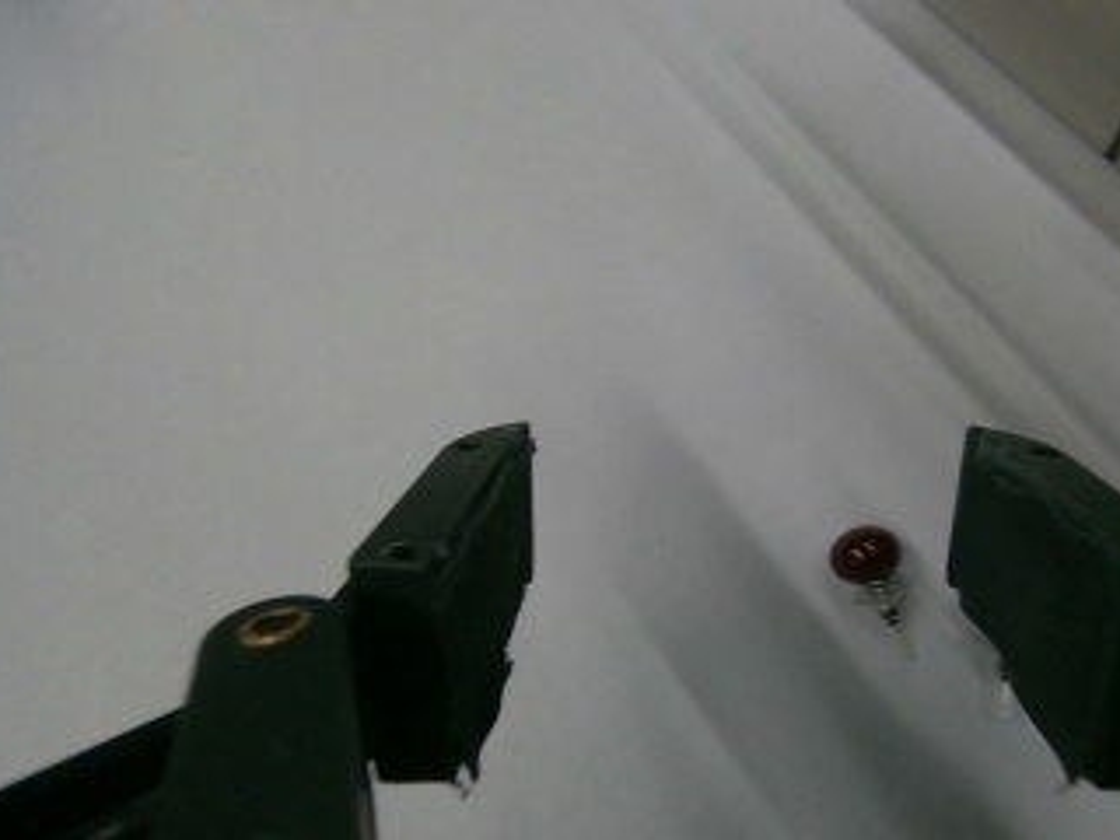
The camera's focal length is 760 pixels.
the small dark red bead_width ... 11 millimeters
